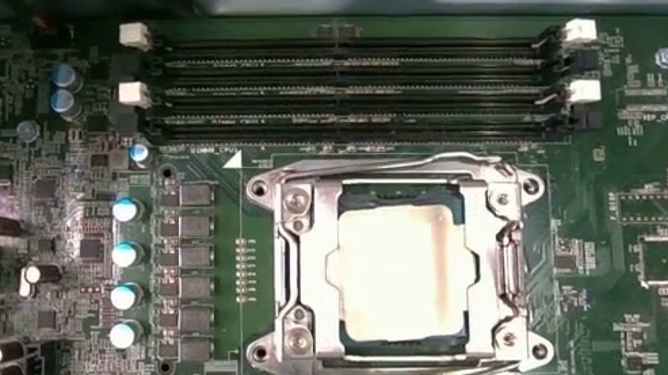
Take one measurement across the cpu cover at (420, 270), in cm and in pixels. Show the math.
Real span ≈ 8.3 cm
Endpoints: (273, 276), (523, 266)
Apparent span = √((523 - 273)² + (276 - 266)²) = 250 px
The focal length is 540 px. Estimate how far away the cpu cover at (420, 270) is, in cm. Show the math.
Depth = focal length · real span / apparent span = 540 · 8.3 / 250 = 17.9 cm
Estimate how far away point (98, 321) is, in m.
0.18
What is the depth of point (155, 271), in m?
0.18
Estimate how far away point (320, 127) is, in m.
0.18
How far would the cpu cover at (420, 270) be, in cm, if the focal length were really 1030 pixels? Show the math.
Depth = focal length · real span / apparent span = 1030 · 8.3 / 250 = 34.2 cm
